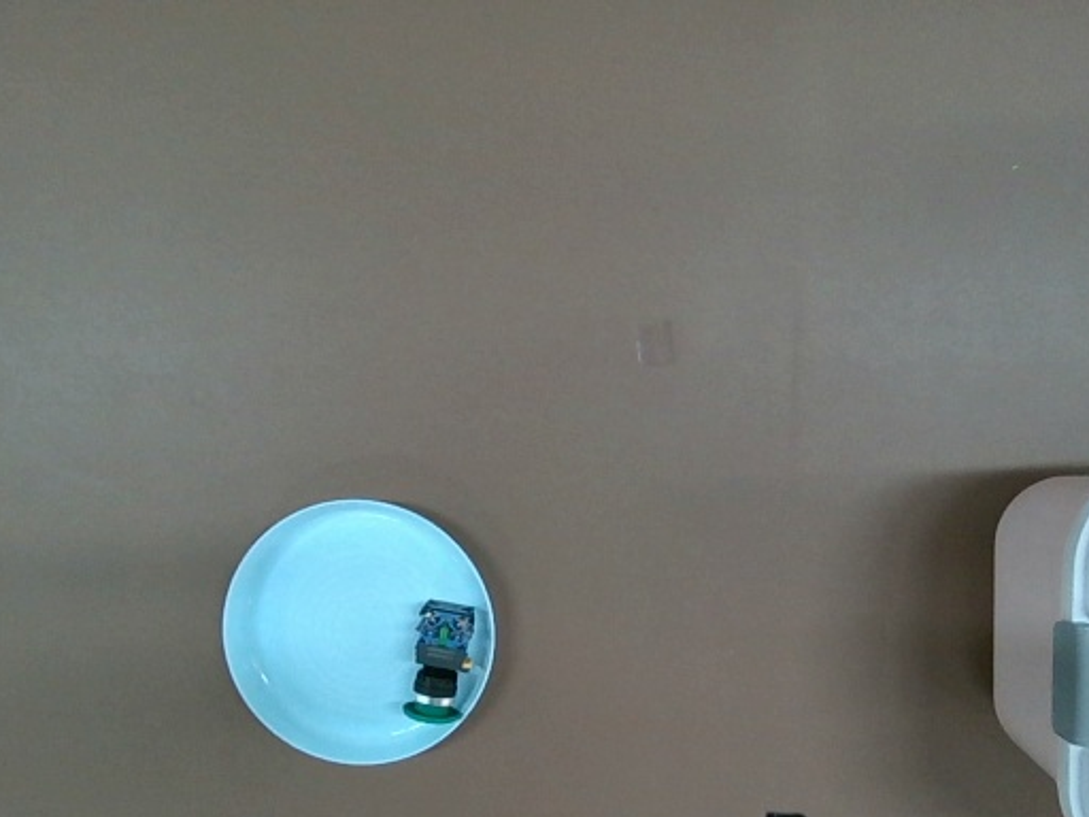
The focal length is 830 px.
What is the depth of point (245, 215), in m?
0.54
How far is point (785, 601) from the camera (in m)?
0.57
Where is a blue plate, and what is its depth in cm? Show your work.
Location: (330, 590)
Endpoints: (224, 631), (494, 631)
Span in pixels = 494 - 224 = 270 px
Real span: about 18.4 cm
Distance from the camera = focal length * real span / span in pixels = 830 * 18.4 / 270 = 56.6 cm
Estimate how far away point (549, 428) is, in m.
0.56
